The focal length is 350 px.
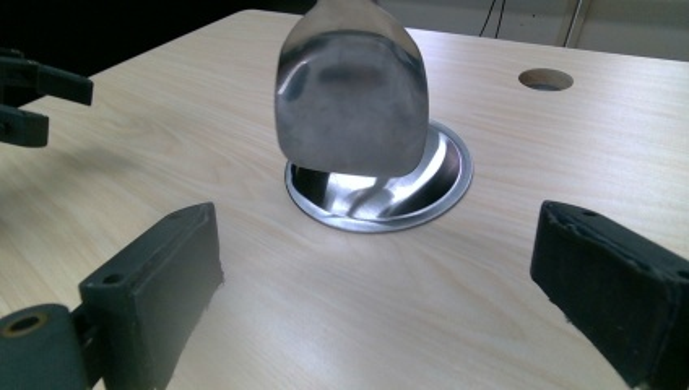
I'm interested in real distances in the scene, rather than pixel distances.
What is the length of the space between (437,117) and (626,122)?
0.500 ft

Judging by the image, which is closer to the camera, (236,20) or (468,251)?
(468,251)

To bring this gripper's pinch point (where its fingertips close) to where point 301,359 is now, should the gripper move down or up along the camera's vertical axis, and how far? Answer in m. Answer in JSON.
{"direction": "down", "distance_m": 0.078}

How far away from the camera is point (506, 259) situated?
0.21m

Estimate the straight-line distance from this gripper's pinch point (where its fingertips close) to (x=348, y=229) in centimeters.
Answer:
12.5

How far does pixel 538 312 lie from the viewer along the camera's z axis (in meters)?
0.18

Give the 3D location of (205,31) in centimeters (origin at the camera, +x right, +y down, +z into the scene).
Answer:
(-23.8, -28.0, 60.4)

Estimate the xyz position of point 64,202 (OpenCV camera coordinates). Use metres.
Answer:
(-0.240, 0.007, 0.300)

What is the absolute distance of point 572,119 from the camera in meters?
0.30

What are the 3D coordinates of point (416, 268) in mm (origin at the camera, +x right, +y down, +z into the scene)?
(43, 44, 211)

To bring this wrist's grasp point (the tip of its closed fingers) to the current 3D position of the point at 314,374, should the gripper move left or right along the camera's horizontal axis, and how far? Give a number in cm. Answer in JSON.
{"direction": "left", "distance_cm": 2.3}

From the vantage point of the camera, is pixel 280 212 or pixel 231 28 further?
pixel 231 28

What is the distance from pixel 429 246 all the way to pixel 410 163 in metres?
0.06

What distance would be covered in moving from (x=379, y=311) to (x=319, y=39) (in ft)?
0.48

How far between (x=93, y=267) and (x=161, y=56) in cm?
41.4

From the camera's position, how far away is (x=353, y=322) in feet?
0.63

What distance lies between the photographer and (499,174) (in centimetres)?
26.2

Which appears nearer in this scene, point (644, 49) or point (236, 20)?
point (236, 20)

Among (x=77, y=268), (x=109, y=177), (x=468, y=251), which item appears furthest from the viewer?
(x=109, y=177)

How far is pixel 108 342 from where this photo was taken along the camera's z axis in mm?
60

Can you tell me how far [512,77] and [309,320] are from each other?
324 mm

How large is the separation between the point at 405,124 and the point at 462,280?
9.4 cm

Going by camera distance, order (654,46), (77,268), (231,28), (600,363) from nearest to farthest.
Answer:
(600,363) < (77,268) < (231,28) < (654,46)

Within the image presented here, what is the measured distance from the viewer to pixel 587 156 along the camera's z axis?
26.6 centimetres

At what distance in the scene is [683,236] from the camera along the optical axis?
0.21 metres

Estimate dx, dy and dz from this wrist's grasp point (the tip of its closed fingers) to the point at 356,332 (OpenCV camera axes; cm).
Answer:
(-0.2, 6.7, 7.5)

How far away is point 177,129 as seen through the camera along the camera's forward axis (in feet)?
1.21
